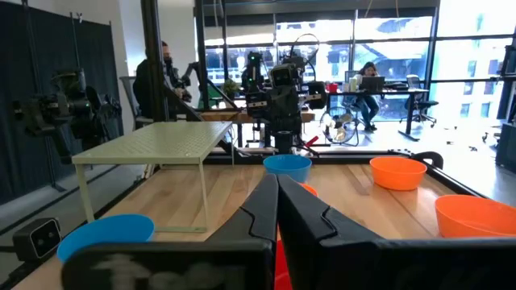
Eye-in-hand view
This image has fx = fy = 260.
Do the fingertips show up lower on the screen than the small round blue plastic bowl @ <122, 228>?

Nope.

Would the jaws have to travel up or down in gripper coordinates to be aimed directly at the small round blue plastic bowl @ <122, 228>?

Down.

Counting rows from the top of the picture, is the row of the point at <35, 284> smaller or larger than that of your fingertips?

Larger.

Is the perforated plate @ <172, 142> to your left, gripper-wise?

Yep.

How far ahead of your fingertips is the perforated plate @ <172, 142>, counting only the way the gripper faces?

38 cm.

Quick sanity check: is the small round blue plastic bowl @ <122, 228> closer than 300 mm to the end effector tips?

Nope.

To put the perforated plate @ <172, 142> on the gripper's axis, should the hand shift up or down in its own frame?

Down.

